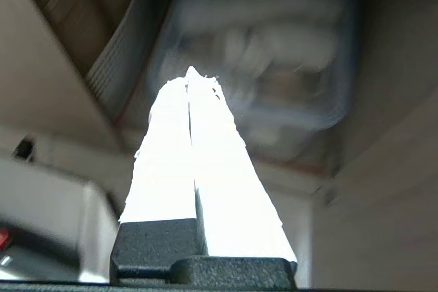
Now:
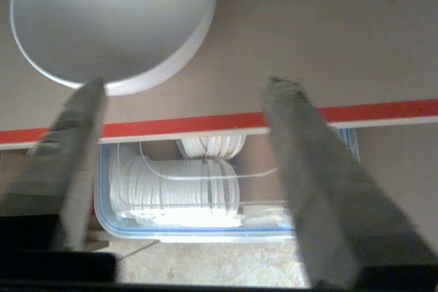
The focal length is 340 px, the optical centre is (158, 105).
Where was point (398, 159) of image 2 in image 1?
[378, 73]
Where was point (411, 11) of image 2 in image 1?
out of view
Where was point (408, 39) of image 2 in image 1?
out of view
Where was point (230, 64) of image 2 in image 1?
out of view
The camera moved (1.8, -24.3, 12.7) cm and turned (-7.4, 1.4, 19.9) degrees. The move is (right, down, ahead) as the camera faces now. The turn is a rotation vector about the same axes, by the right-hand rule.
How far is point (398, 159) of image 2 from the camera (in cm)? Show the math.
Match in image 1: (378, 73)
Lens distortion: small
Without the rotation = (378, 73) rotated by (7.4, -1.4, -19.9) degrees = (342, -44)
Shift in y = -44 - 159 = -203 px
Pixels from centre = -44 - 105 = -149 px
Depth = (focal length × move down - pixels from centre × move ahead) / shift = (340 × (-24.3) - (-149) × 12.7) / (-203) = (-8262 - (-1892.3)) / (-203) = -6369.7 / (-203) = 31.4 cm
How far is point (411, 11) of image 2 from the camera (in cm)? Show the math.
Match in image 1: out of view, so can't triangulate
Estimated depth ≈ 19.7 cm
